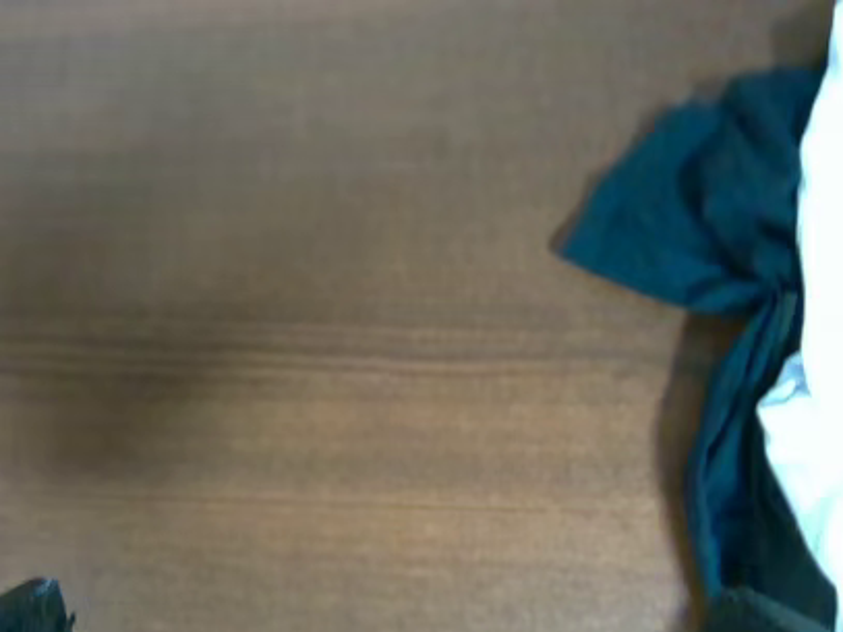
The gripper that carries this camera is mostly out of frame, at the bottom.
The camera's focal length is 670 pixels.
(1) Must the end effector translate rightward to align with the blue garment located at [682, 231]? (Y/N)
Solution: Y
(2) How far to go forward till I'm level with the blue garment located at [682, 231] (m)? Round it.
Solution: 0.30
